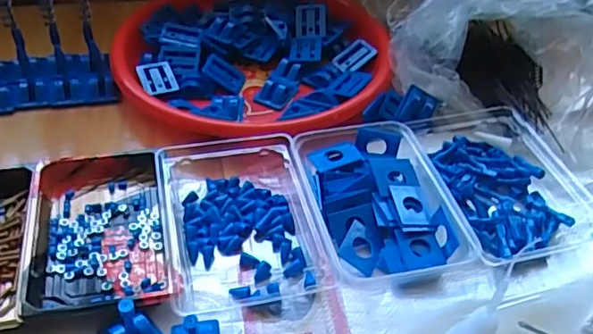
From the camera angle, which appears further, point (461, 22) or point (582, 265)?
point (461, 22)

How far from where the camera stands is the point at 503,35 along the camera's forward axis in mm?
697

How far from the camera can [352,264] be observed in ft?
1.468

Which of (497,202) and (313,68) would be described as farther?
(313,68)

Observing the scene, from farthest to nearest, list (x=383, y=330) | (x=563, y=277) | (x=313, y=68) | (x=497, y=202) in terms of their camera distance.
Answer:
(x=313, y=68) → (x=497, y=202) → (x=563, y=277) → (x=383, y=330)

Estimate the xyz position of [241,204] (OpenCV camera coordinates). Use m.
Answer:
(-0.048, 0.032, 0.492)

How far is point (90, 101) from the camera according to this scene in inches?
23.88

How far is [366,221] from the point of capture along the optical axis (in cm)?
47.4

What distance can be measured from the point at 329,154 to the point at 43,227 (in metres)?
0.248

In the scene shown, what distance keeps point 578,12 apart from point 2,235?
23.30 inches

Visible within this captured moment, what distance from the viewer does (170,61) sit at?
0.630m

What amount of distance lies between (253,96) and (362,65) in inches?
5.18

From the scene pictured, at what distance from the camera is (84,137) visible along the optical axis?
55.9cm

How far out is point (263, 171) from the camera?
53.3 centimetres

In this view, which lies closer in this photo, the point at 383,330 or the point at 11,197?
the point at 383,330

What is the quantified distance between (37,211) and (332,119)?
0.274 meters

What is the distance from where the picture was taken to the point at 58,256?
1.453 ft

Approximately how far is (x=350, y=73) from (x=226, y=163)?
0.182m

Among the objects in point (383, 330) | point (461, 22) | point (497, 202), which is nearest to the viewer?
point (383, 330)

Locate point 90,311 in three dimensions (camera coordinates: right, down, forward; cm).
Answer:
(-15.1, 10.6, 41.7)

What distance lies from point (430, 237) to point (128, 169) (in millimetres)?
273

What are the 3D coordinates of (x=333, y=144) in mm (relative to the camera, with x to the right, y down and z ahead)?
(34, -21, 525)

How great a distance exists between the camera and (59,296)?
16.53 inches
